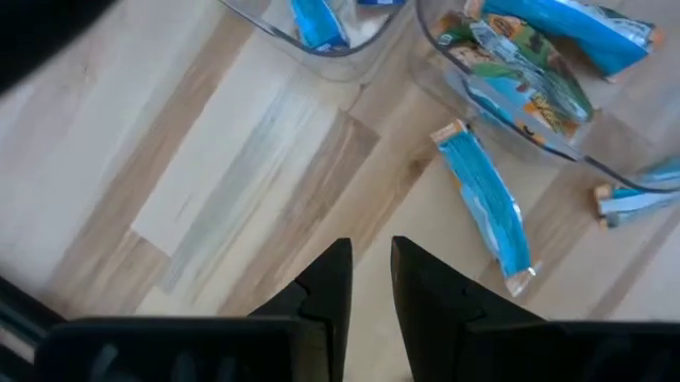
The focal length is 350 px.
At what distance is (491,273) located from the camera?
278 millimetres

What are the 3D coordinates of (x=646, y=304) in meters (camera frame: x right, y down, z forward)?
(0.245, 0.088, 0.274)

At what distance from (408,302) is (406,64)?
0.222 meters

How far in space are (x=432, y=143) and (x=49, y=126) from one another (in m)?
0.317

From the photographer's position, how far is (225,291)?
0.291 metres

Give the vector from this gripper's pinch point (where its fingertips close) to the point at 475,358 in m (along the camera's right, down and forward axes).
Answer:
(0.011, 0.006, -0.056)

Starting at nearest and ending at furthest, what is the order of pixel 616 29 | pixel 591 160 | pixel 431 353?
pixel 431 353 → pixel 616 29 → pixel 591 160

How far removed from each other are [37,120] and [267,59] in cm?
20.2

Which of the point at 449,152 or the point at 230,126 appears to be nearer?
the point at 449,152

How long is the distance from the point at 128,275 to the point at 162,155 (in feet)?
0.358

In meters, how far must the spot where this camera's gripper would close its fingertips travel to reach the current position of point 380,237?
0.172

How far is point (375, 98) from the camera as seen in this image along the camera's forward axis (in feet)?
0.880

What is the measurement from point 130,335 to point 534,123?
0.264 metres

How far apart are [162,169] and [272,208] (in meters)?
0.098

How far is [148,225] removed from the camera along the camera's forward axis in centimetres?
28.9

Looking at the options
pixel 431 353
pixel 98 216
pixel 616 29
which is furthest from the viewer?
pixel 98 216

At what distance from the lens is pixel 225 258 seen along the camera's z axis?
0.288 m

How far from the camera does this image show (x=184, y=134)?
27.9cm

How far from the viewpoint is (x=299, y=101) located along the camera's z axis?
0.891 feet

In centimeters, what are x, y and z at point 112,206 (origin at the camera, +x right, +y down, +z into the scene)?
(-19.5, 1.0, 28.9)

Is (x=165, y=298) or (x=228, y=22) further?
(x=165, y=298)

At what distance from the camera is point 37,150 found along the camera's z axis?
0.944 feet

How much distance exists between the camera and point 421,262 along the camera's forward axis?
0.085 metres

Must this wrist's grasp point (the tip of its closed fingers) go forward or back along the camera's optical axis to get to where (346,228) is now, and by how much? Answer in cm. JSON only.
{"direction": "forward", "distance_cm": 17.0}

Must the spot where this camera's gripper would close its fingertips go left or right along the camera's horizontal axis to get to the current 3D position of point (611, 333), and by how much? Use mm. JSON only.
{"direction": "right", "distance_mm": 17}

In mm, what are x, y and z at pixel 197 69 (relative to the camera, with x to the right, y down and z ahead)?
(-116, -100, 273)
